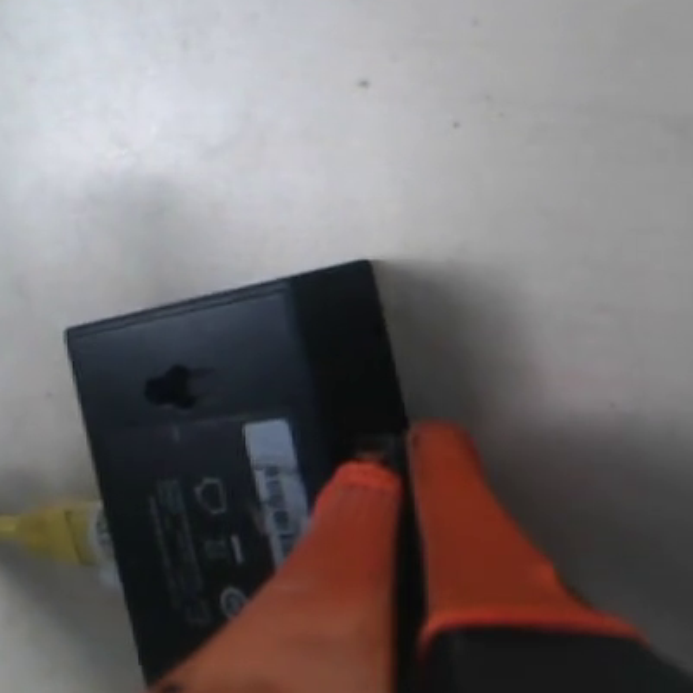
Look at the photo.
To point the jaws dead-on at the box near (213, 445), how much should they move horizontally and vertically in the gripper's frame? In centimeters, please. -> 2.9 left; 0.4 up
